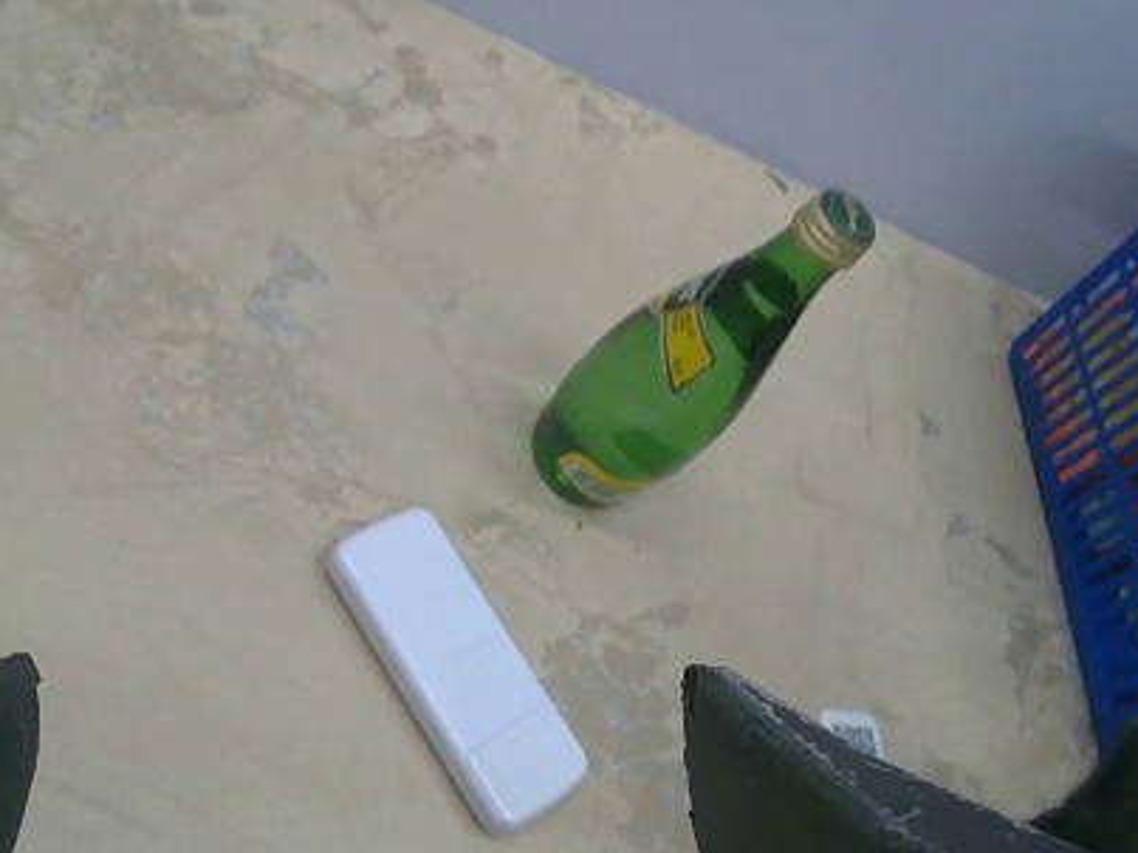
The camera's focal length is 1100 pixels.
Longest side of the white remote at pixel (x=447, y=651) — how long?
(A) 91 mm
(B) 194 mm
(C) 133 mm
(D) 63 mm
(C)
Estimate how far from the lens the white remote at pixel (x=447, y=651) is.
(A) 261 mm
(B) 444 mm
(B)
